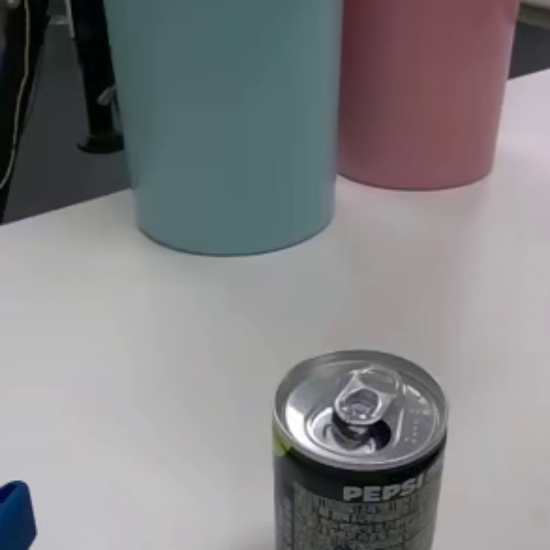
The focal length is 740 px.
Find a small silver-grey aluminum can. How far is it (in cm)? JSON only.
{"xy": [359, 511], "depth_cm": 20.7}
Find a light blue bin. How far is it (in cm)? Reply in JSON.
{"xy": [226, 55], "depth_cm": 42.7}
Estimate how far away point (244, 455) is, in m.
0.34
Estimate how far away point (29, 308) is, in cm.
44.8
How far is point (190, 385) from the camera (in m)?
0.39
